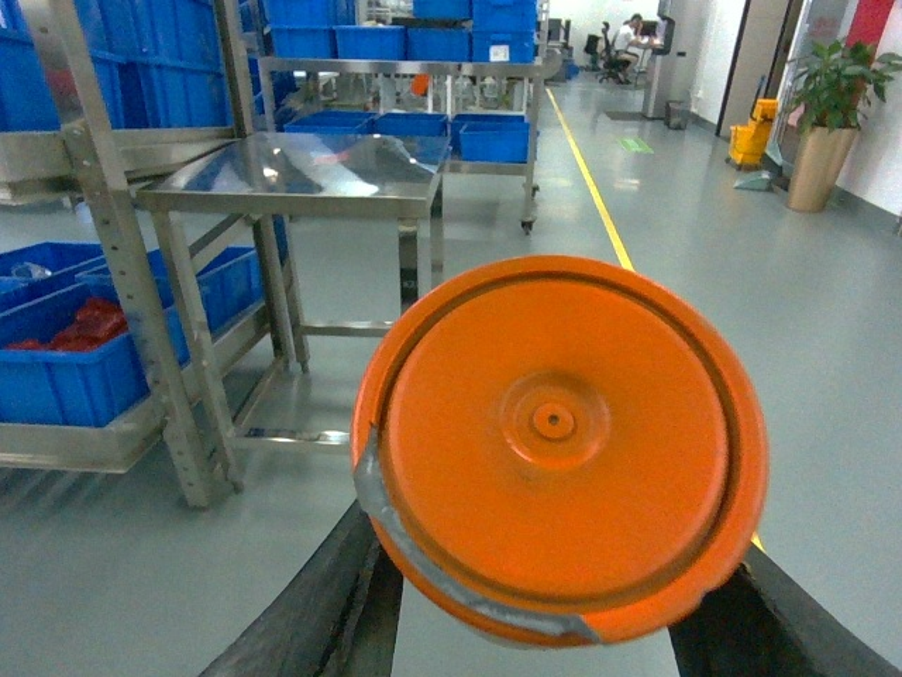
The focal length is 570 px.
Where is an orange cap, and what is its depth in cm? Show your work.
Location: (558, 423)
Edges: (353, 451), (765, 451)
Size in pixels = 765 - 353 = 412 px
True size ≈ 4.8 cm
Depth = focal length × true size / size in pixels = 570 × 4.8 / 412 = 6.6 cm
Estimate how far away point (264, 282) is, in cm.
175.2
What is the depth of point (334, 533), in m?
0.070
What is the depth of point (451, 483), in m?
0.066
